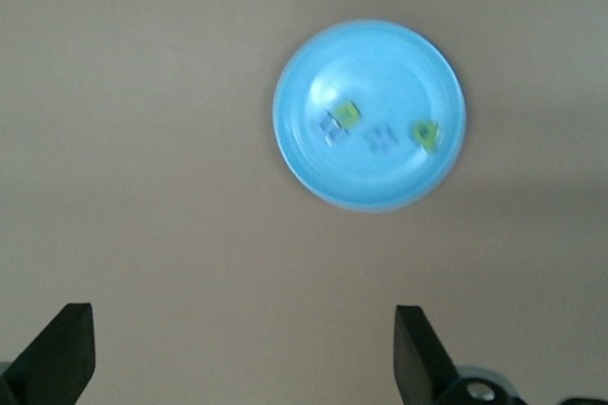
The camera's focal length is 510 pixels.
How far from the tips of my gripper is the blue plate at (369, 106)? A rough figure will do. Roughly 42cm.
